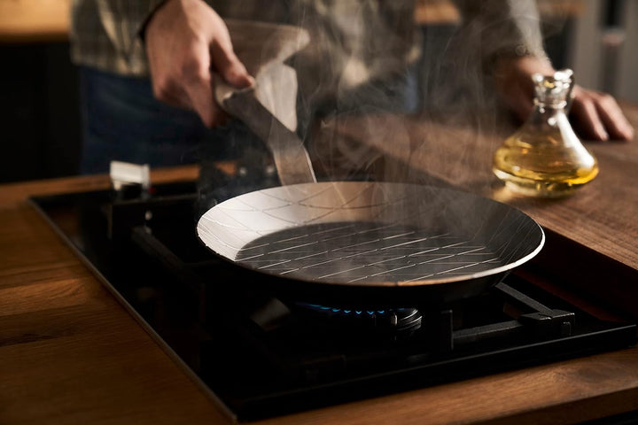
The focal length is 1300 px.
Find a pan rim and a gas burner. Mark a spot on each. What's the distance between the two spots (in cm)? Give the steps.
Pan rim: at (385, 282), depth ≈ 99.0 cm
Gas burner: at (364, 318), depth ≈ 103.3 cm
Gap across the image ≈ 3.4 cm
Depth gap = 103.3 - 99.0 = 4.3 cm
Distance = √(gap across the image² + depth gap²) = √(3.4² + 4.3²) = 5.5 cm
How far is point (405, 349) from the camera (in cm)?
100.7
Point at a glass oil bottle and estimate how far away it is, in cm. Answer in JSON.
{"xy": [546, 145], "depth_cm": 131.8}
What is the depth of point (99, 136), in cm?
184.9
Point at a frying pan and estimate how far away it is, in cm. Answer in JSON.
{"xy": [359, 228], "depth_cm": 120.8}
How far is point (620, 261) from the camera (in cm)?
112.7
